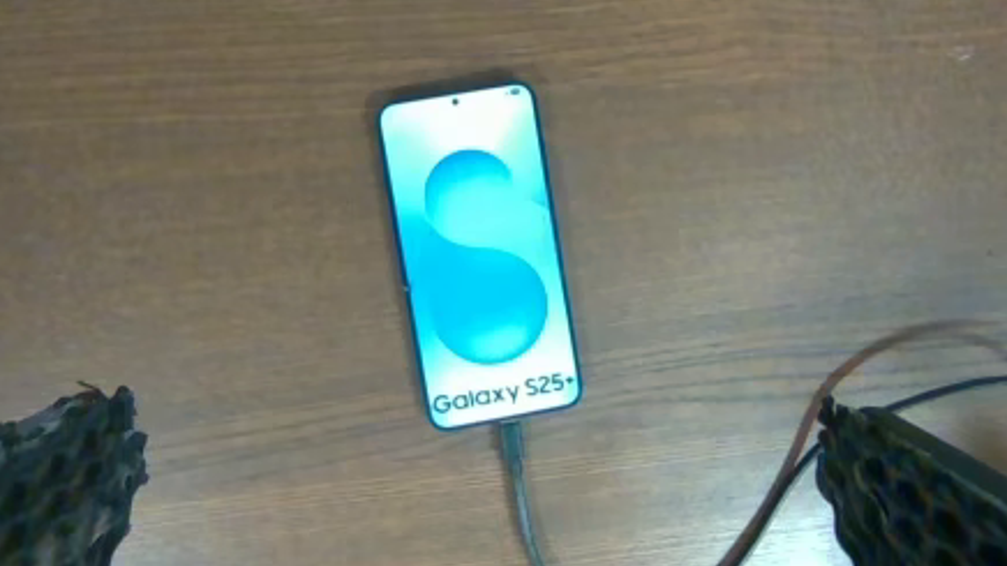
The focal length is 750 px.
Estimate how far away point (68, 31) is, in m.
0.344
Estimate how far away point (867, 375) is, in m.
0.386
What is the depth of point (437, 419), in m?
0.359
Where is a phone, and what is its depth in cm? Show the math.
Pixel: (460, 137)
Edges: (454, 93), (507, 417)
Apparent size = sqrt((507 - 454)^2 + (417 - 93)^2) = 328 px
Real size ≈ 15.7 cm
Distance from the camera = focal length * real size / apparent size = 750 * 15.7 / 328 = 35.9 cm
